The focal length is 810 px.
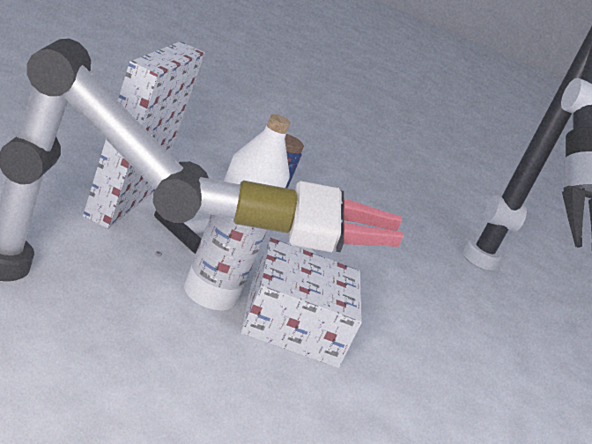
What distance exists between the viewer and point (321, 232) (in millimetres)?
1005

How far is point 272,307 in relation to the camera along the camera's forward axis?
119.8cm

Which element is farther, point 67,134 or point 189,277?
point 67,134

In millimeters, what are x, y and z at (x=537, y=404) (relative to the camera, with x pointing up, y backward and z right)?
(-309, -1365, 409)

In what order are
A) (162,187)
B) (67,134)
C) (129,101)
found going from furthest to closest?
(67,134), (129,101), (162,187)

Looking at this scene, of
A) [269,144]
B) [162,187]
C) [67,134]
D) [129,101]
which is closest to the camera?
[162,187]

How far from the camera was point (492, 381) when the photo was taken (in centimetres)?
137.4

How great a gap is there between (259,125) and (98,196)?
0.770m

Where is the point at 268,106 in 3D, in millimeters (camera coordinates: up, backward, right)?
(312, -2185, -75)

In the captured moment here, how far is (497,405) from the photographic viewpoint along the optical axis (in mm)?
1315

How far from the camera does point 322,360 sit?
1.234 m

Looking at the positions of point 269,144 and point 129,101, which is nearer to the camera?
point 269,144

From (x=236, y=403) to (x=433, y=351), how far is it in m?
0.442

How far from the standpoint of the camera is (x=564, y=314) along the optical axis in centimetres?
172.8

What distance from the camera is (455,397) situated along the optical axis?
1289mm

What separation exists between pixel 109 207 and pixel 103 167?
6.7 cm

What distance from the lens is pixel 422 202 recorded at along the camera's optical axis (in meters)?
1.995

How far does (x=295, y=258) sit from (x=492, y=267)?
2.121 ft

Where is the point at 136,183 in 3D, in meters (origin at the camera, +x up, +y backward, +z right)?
(0.064, -1.372, -0.269)

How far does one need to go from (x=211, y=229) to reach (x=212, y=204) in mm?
202

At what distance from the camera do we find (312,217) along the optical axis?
3.326ft

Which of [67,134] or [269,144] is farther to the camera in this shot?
[67,134]

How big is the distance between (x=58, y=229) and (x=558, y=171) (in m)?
1.939
